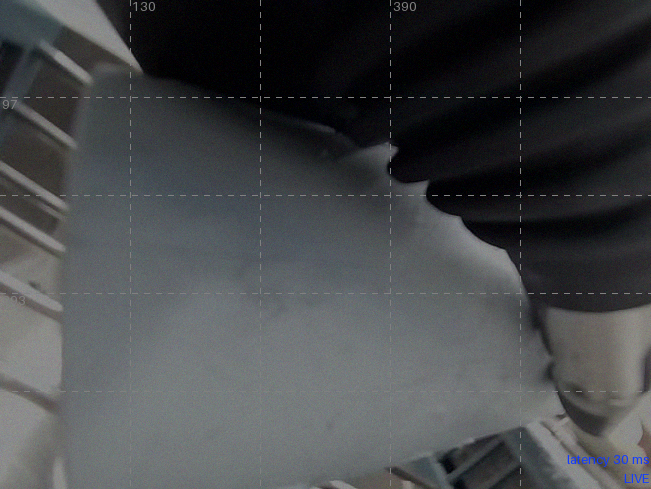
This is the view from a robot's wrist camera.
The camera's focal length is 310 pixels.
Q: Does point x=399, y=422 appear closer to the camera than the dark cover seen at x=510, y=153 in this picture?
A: Nope.
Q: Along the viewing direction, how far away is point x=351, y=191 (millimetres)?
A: Roughly 77 mm.
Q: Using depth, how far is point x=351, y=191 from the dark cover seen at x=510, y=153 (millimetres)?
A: Roughly 35 mm.
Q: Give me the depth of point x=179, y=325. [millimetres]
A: Roughly 56 mm.
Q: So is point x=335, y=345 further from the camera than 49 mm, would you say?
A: Yep.
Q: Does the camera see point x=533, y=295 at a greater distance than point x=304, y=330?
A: Yep.
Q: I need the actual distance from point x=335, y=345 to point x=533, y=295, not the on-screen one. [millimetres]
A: Roughly 66 mm.
